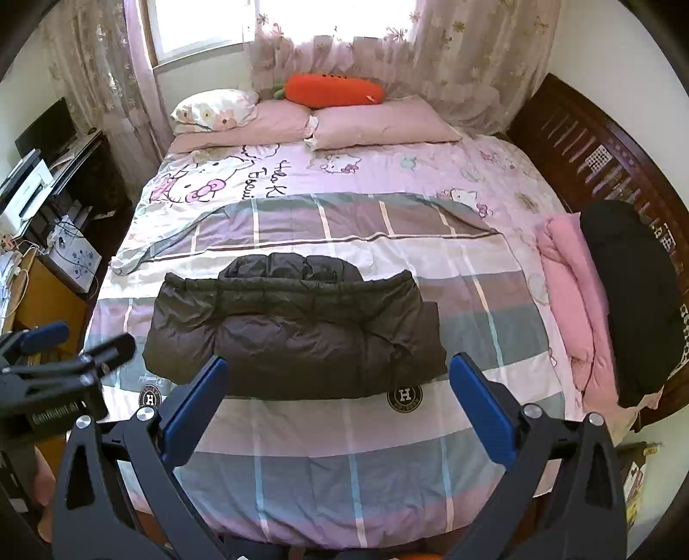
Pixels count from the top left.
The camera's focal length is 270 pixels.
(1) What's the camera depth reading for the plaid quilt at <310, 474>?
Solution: 444 mm.
